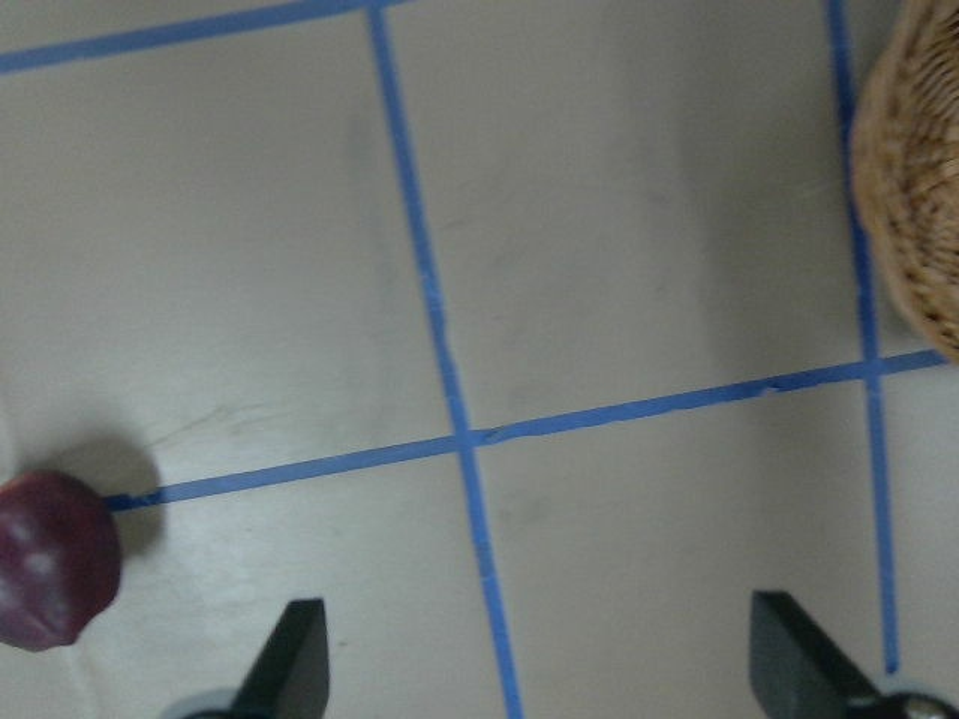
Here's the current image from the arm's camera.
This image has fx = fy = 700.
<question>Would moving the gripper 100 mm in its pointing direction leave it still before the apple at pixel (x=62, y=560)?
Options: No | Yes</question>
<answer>Yes</answer>
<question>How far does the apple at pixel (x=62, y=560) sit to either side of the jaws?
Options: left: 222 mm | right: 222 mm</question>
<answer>left: 222 mm</answer>
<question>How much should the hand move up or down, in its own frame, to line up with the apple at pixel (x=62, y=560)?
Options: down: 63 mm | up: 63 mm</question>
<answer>down: 63 mm</answer>
